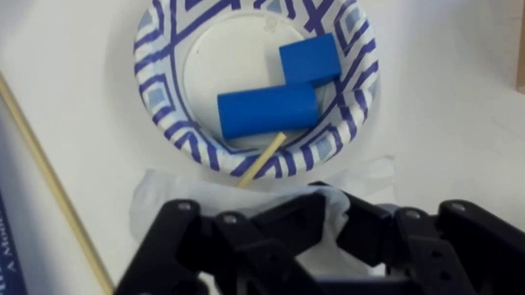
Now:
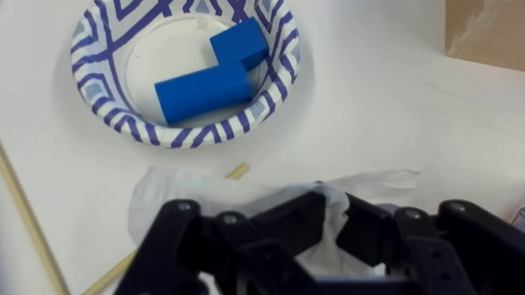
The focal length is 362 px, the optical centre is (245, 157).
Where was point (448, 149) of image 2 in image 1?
[510, 192]
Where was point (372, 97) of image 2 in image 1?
[440, 131]
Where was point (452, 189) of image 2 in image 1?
hidden
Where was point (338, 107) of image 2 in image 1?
[405, 140]
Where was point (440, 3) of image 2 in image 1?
[516, 25]
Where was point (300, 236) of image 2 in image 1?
on the gripper
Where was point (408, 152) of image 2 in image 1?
[472, 193]
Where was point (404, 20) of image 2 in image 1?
[478, 43]
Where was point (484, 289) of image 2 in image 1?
on the gripper
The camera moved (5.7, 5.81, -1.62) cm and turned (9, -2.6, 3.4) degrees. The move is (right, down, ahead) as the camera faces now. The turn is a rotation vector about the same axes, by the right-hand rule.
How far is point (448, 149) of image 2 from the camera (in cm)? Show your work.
In image 1: (510, 192)
Lens distortion: small
Corrected for the turn = (510, 192) rotated by (-9, 2.6, -3.4) degrees = (547, 236)
Shift in x = 547 - 448 = 99 px
Pixels from centre = 547 - 245 = 302 px
Depth = (focal length · move right - pixels from centre · move ahead) / shift = (362 · 5.7 - 302 · (-1.62)) / 99 = (2063.4 - (-489.24)) / 99 = 2552.64 / 99 = 25.8 cm
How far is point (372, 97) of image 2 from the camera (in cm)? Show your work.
In image 1: (440, 131)
Lens distortion: small
Corrected for the turn = (440, 131) rotated by (-9, 2.6, -3.4) degrees = (461, 176)
Shift in x = 461 - 372 = 89 px
Pixels from centre = 461 - 245 = 216 px
Depth = (focal length · move right - pixels from centre · move ahead) / shift = (362 · 5.7 - 216 · (-1.62)) / 89 = (2063.4 - (-349.92)) / 89 = 2413.32 / 89 = 27.1 cm
